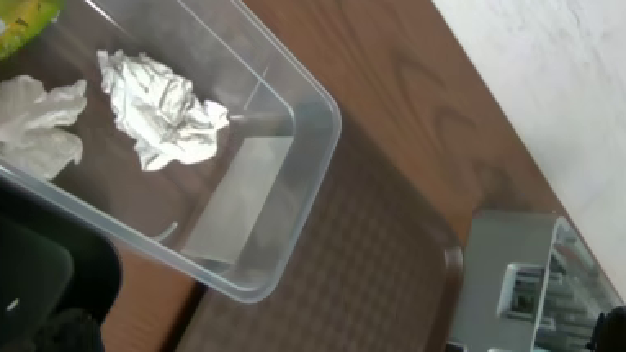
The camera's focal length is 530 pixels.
Checking: how far is pixel x=308, y=151 from my camera right now (mm)?
Around 332mm
Checking: how far is pixel x=51, y=333 from my camera right now (mm)?
Around 87mm
which one closer to camera, pixel x=74, y=236 or pixel x=447, y=54?
Pixel x=74, y=236
does pixel x=370, y=207 exceed 800mm in distance from the camera
(yes/no)
No
